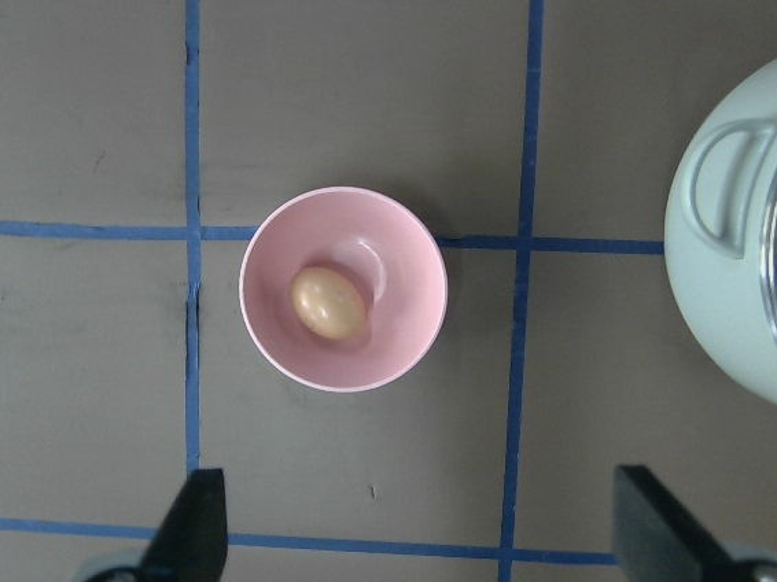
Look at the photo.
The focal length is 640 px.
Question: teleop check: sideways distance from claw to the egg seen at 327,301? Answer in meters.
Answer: Close to 0.039 meters left.

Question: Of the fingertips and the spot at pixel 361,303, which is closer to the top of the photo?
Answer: The spot at pixel 361,303 is nearer the top of the photo than the fingertips.

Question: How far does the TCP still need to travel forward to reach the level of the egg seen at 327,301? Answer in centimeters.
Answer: Close to 27.2 centimeters.

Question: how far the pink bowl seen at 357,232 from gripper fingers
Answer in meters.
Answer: Around 0.300 meters to the pink bowl seen at 357,232.

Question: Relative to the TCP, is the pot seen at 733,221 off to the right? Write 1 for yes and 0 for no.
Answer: 1

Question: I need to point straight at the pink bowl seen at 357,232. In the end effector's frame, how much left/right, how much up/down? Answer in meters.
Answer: In the gripper's frame, pointing the fingers straight at the pink bowl seen at 357,232 calls for a shift of 0.019 meters left and 0.042 meters up.

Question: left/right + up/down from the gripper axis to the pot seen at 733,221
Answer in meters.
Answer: The alignment correction needed for the pot seen at 733,221 in the end effector's frame is 0.176 meters right and 0.057 meters up.

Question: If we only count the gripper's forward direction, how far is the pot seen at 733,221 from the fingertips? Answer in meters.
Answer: Still 0.172 meters.

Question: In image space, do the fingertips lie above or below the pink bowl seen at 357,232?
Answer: The fingertips appear below the pink bowl seen at 357,232 in the frame.

